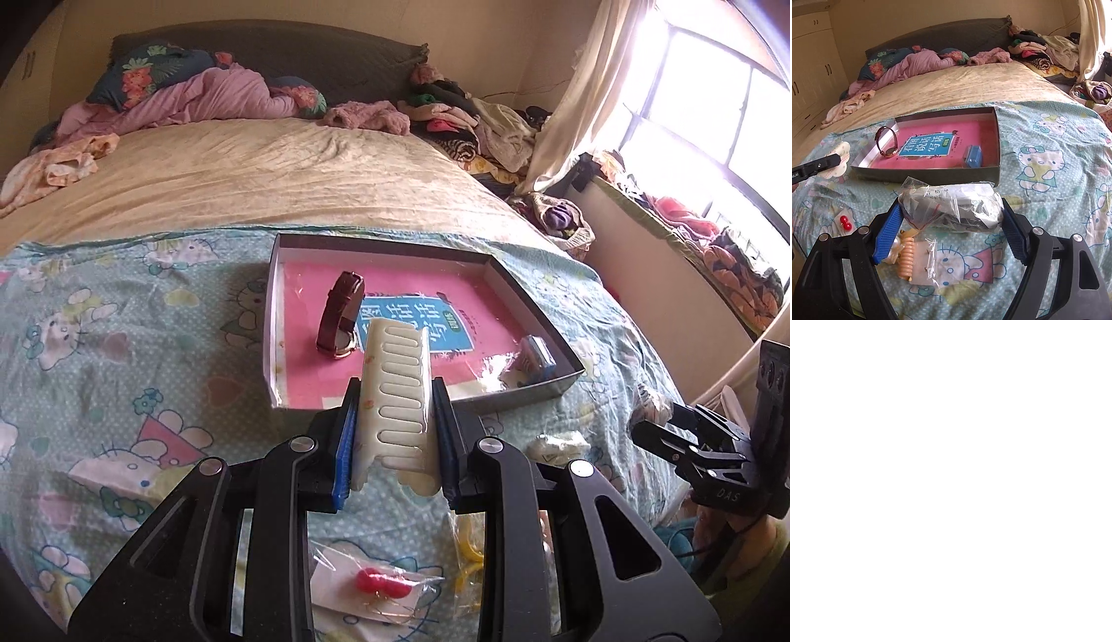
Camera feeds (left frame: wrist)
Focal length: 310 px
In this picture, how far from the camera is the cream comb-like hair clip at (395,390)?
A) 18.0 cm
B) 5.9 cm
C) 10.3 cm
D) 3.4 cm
C)
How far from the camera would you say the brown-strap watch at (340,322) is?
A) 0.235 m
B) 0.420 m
A)
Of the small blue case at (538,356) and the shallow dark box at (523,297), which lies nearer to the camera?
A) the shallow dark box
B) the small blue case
B)
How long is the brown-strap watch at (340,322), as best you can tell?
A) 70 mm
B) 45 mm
A)
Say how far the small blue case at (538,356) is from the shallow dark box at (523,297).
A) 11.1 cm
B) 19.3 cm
A)
